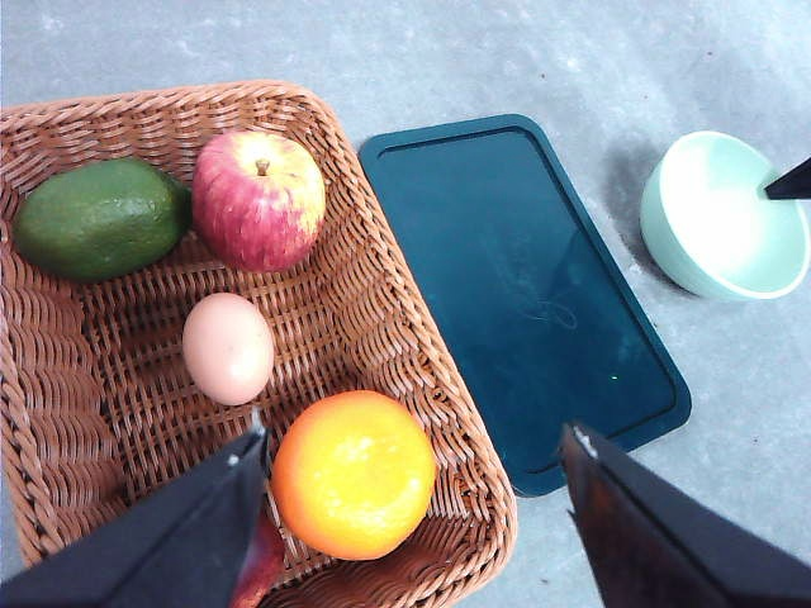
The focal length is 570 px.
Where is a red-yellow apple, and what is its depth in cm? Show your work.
Position in the image: (256, 202)
Edges: (259, 133), (259, 271)
Size in pixels = 271 − 133 = 138 px
Physical size ≈ 7.5 cm
Depth = focal length × physical size / size in pixels = 570 × 7.5 / 138 = 31.0 cm
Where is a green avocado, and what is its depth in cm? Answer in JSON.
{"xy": [95, 219], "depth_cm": 27.9}
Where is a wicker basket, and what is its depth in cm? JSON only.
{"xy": [76, 127], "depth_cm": 30.2}
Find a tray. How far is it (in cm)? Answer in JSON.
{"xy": [520, 291], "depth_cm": 41.2}
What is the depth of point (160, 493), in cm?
9.6
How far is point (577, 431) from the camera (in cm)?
12.2
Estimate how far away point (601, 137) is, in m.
0.510
